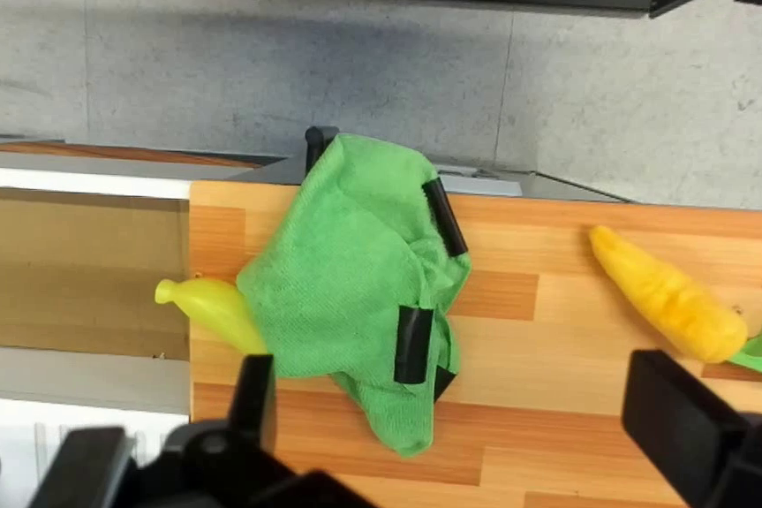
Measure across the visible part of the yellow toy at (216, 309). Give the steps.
Actual size ≈ 3.4 cm
Opposite edges: (205, 330), (232, 284)
Apparent size = √((232 − 205)² + (330 − 284)²) = 53 px
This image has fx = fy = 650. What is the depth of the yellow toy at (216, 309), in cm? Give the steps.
Depth = focal length × actual size ÷ apparent size = 650 × 3.4 ÷ 53 = 41.7 cm
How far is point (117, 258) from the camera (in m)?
0.53
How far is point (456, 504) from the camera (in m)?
0.45
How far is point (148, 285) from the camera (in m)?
0.54
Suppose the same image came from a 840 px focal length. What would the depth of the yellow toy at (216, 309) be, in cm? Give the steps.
Depth = focal length × actual size ÷ apparent size = 840 × 3.4 ÷ 53 = 53.9 cm
